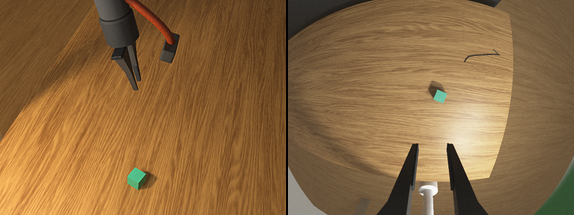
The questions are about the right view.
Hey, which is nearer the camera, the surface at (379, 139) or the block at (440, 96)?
The block at (440, 96).
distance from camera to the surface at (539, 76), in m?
~1.011m.
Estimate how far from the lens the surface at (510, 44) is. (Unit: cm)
~34.6cm.
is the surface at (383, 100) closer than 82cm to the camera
Yes.
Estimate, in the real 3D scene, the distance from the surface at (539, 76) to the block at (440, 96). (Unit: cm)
~152.3cm.
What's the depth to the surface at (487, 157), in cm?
~44.0cm.
